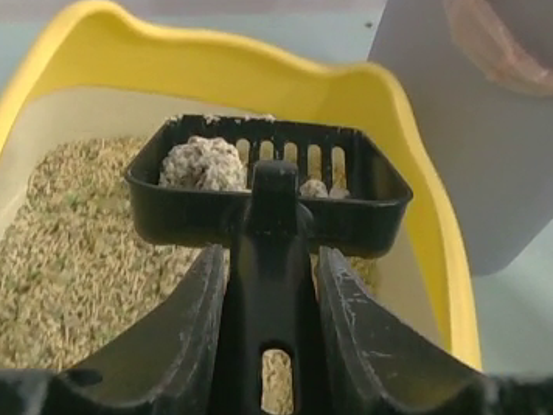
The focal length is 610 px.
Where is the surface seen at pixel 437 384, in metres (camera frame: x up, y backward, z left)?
(-0.022, -0.075, -0.020)

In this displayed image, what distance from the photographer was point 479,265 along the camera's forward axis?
1.653ft

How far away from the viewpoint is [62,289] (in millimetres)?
365

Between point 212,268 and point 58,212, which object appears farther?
point 58,212

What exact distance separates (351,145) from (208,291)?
0.597 ft

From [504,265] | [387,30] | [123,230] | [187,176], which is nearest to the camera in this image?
[187,176]

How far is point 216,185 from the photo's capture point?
0.231m

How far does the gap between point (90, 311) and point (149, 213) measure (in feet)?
0.625

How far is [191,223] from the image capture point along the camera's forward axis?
19.0 centimetres

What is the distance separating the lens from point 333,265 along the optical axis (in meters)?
0.125

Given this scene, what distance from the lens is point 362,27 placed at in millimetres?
839

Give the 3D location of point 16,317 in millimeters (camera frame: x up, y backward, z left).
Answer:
(-63, -353, 150)

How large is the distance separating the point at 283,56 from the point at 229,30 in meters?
0.359

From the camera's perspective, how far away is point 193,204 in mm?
188

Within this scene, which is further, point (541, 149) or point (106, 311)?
point (541, 149)

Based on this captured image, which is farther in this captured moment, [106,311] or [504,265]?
[504,265]

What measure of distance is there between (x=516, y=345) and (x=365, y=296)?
410 mm

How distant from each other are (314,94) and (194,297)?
32.4 centimetres

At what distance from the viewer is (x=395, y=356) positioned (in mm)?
86

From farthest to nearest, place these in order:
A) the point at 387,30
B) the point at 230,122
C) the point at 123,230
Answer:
1. the point at 387,30
2. the point at 123,230
3. the point at 230,122

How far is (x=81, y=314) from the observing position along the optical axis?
35.7 centimetres

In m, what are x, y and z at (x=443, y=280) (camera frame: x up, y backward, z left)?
(-0.036, -0.303, -0.083)

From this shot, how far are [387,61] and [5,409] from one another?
0.440 metres
